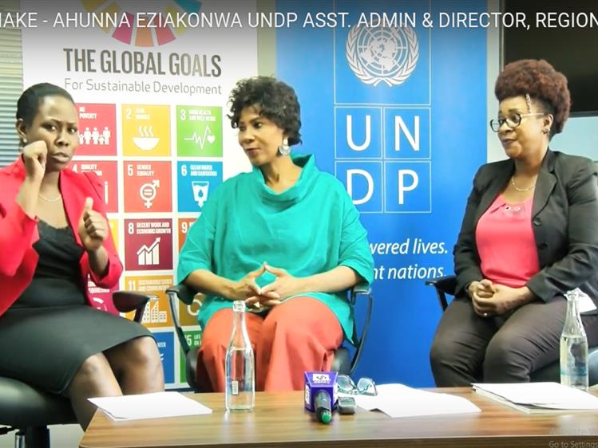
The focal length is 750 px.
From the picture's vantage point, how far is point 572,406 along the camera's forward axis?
1.76 meters

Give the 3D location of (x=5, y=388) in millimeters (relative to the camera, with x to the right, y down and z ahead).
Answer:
(-809, 454, 2040)

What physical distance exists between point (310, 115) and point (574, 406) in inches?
79.0

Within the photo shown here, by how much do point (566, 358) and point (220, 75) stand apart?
1933mm

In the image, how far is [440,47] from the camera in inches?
141

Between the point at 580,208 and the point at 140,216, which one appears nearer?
the point at 580,208

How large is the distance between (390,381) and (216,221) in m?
1.27

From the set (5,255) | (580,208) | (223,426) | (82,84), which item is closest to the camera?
(223,426)

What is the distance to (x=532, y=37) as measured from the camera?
3394 mm

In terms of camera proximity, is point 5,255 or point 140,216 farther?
point 140,216

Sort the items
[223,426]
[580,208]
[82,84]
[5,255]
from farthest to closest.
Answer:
[82,84] > [580,208] > [5,255] > [223,426]

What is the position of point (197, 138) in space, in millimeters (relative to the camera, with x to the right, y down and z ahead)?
(-452, -382, 3323)

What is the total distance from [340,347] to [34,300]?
1.04 metres

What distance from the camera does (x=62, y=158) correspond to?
2535mm

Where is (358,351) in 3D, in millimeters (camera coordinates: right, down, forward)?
(210, 453, 2671)

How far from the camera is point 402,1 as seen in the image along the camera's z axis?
3.57m

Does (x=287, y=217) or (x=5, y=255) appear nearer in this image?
(x=5, y=255)

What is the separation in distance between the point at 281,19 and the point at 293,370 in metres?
1.74

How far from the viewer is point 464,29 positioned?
3.61 meters

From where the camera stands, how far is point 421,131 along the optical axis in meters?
3.55

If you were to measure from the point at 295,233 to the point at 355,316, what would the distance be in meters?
0.83

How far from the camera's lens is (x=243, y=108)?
2917 millimetres

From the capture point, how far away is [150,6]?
3.27 m
